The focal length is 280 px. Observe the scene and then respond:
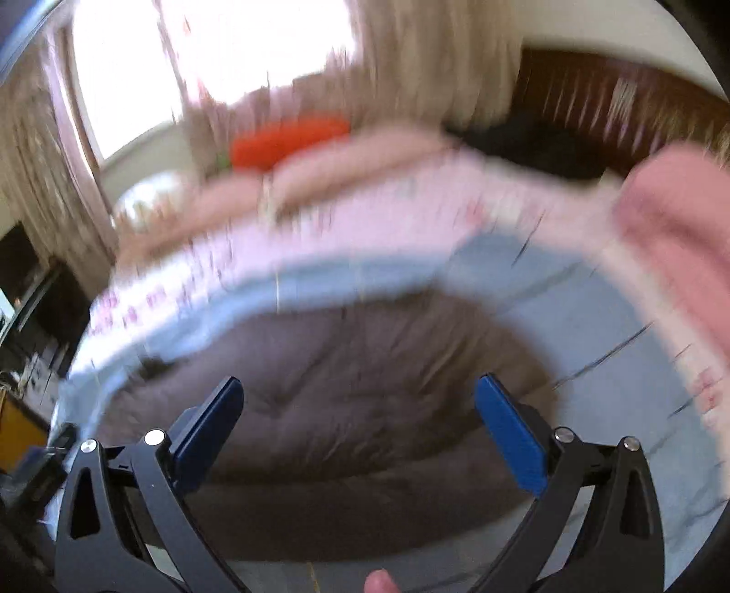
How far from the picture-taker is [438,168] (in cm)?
81.7

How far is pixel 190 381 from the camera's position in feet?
0.775

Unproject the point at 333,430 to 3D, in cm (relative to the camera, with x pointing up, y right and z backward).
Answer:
(-9.2, -1.9, -18.1)

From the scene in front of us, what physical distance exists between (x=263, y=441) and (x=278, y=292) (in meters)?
0.370

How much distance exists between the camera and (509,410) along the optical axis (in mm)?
83

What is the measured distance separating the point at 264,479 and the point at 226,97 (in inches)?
49.36

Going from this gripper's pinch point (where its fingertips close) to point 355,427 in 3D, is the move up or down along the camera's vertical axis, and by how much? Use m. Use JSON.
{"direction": "down", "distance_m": 0.054}

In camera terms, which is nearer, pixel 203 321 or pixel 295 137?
pixel 203 321

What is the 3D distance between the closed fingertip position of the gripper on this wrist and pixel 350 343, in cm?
12.6

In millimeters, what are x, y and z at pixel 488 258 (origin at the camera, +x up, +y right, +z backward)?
(72, 228, -463)

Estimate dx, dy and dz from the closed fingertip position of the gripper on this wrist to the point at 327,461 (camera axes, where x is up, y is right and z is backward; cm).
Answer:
(-7.4, -2.4, -3.6)

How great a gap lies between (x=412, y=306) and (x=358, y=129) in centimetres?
105.0

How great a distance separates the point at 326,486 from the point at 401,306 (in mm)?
206

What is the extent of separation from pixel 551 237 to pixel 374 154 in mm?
606

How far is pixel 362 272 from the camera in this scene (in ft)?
1.668

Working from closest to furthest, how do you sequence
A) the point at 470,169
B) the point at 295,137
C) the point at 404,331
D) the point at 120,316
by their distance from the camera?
the point at 404,331 < the point at 120,316 < the point at 470,169 < the point at 295,137

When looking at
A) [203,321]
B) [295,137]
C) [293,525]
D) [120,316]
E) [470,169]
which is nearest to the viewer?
[293,525]

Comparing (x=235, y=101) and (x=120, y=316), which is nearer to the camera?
(x=120, y=316)

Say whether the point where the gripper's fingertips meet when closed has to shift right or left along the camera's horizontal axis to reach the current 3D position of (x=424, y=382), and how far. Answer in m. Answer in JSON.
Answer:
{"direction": "right", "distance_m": 0.049}

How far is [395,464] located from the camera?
6.57 inches

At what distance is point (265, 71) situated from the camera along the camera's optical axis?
2.647ft

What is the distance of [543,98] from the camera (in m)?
0.859

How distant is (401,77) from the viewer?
921 mm

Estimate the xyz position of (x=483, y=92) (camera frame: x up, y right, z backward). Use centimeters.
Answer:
(97.2, 57.9, -96.7)

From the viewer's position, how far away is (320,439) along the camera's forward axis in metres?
0.175

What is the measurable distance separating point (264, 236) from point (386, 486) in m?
0.678

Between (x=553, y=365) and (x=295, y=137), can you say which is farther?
(x=295, y=137)
